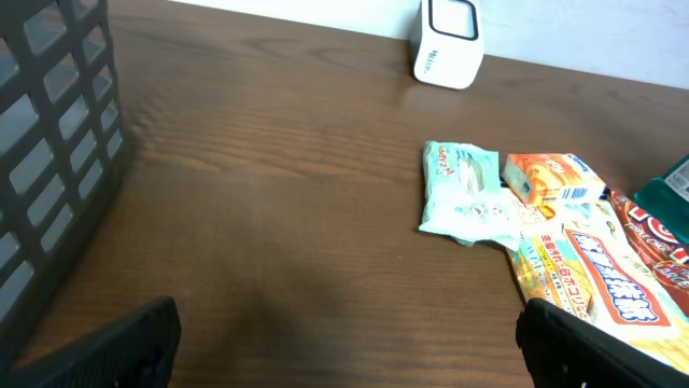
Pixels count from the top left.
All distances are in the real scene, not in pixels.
Q: How far do you reckon the point at <123, 299> is from the point at <248, 336>?
A: approximately 3.2 in
Q: Can you tell how far the point at <123, 299> is from the camera?
A: approximately 8.4 in
Q: Which is the closer of the two, the point at <248, 336> or the point at <565, 235>?
A: the point at <248, 336>
Q: The point at <158, 95> or the point at <90, 140>: which one is farther away from the camera?
A: the point at <158, 95>
Q: How far is the point at <204, 334> from me, looking through this camera?
A: approximately 8.3 in
Q: The point at <90, 140> from the point at <204, 334>, distance?
A: approximately 5.5 in
Q: Estimate the distance from the camera to the point at <218, 25>.
A: approximately 18.9 in
